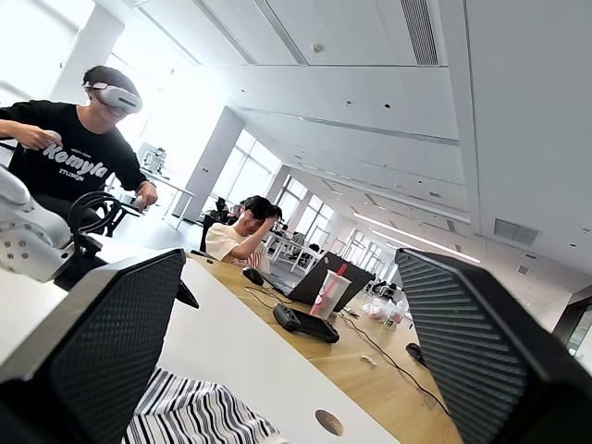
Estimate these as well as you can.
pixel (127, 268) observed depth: 7 cm.
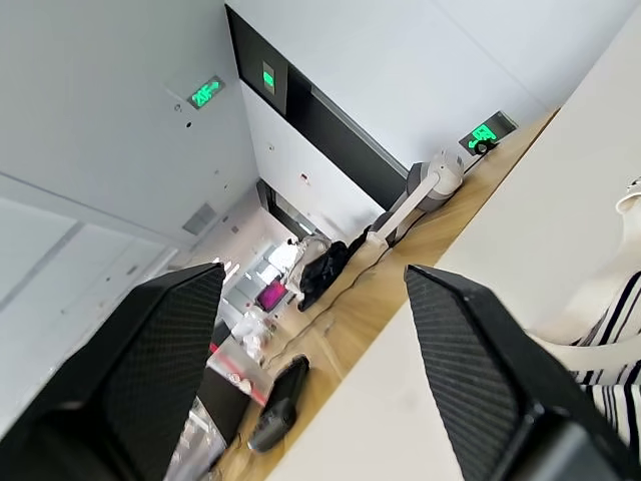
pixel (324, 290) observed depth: 121 cm.
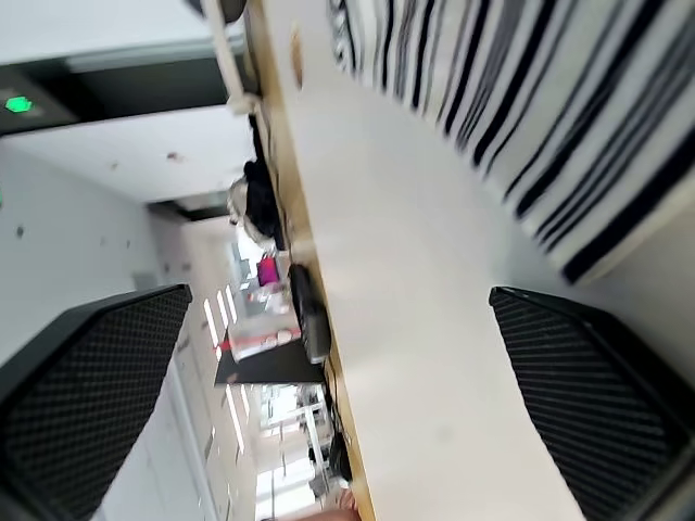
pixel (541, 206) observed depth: 8 cm.
